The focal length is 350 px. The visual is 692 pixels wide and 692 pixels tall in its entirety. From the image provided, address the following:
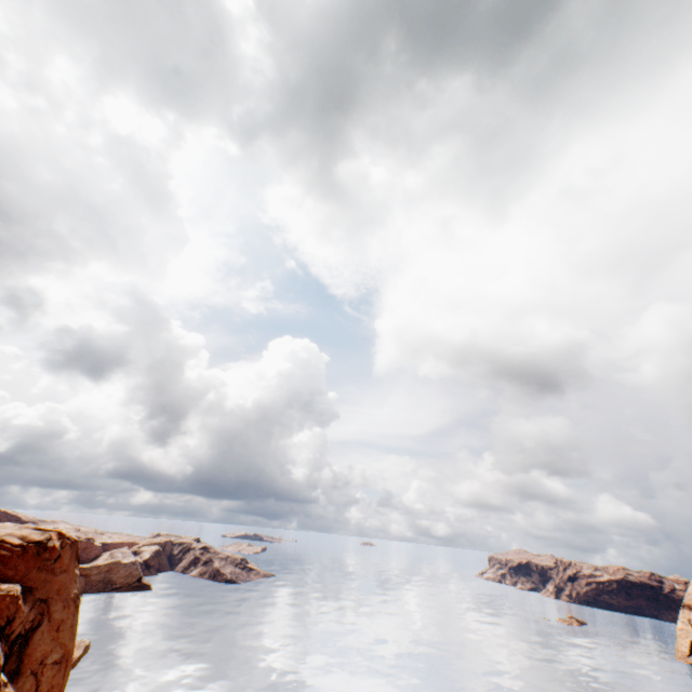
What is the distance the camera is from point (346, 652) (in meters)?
67.9

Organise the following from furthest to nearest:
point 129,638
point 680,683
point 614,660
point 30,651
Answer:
point 614,660 > point 680,683 > point 129,638 > point 30,651

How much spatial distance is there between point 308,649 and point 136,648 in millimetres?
30847

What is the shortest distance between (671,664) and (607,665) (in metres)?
19.6

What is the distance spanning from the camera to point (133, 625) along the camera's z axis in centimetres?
7094

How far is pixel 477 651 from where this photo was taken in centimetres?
7562

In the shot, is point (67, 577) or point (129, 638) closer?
point (67, 577)

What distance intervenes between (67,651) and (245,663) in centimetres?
3255

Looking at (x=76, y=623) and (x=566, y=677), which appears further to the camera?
(x=566, y=677)

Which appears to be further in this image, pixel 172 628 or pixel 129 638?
pixel 172 628

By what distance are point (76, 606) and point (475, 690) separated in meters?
61.7

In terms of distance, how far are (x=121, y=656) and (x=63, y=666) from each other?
26.9m

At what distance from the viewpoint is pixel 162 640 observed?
6488 cm

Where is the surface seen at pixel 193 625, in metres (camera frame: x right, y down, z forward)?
(-32.86, 60.03, 74.31)

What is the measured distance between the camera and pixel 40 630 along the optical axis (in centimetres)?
3556

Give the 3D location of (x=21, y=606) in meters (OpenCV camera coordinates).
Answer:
(-30.61, 24.50, 32.59)

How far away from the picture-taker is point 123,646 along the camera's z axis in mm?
61000

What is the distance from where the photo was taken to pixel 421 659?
224 feet

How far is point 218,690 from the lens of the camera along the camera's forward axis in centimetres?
4962

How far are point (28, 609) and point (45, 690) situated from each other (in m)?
9.23

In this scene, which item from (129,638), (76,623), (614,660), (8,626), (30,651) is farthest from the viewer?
(614,660)

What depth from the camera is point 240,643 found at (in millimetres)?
66875

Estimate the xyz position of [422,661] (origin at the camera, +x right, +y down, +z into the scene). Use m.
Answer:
(14.82, 61.26, 67.25)
